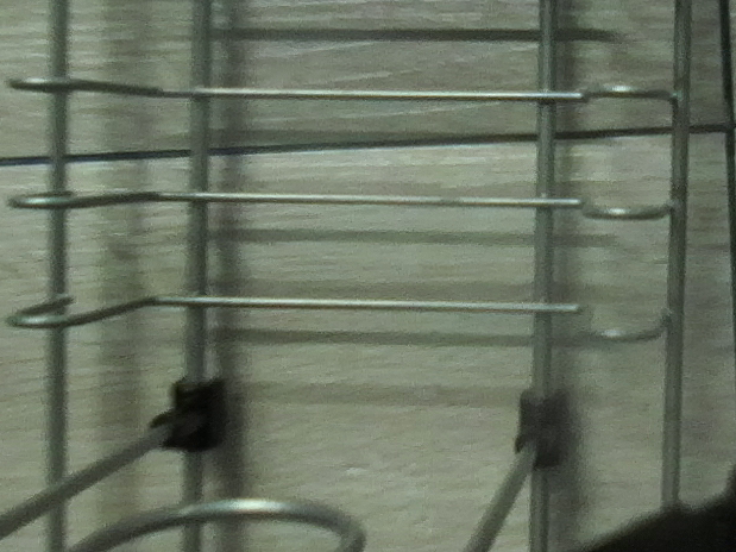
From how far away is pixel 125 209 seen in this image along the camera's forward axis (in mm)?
356

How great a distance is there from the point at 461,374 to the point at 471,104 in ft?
0.231

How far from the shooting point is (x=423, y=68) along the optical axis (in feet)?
1.093

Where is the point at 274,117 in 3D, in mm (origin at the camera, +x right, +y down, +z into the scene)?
(-24, -42, 344)

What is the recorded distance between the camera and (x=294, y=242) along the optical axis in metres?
0.346

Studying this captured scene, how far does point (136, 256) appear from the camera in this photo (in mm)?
356

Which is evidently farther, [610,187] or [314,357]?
[314,357]

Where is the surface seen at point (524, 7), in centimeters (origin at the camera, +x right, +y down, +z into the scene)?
(4.0, -6.9, 32.6)

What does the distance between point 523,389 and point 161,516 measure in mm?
95

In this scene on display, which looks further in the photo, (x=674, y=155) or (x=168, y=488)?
(x=168, y=488)

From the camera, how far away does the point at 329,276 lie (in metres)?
0.344

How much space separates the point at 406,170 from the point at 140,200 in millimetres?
66

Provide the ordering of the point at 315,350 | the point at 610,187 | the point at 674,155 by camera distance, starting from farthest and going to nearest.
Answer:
the point at 315,350 > the point at 610,187 > the point at 674,155

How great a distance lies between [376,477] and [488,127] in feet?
0.315

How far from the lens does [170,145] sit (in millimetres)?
351

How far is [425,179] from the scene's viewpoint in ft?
1.103

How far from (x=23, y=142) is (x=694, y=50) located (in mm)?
179

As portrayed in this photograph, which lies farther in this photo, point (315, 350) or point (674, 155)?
point (315, 350)

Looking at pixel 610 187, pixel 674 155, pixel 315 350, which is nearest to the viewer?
pixel 674 155

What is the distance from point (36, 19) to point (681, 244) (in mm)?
181

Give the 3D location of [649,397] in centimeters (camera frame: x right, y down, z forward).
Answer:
(7.2, 3.2, 32.8)

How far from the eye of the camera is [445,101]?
333mm

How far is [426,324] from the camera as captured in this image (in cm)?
33.9
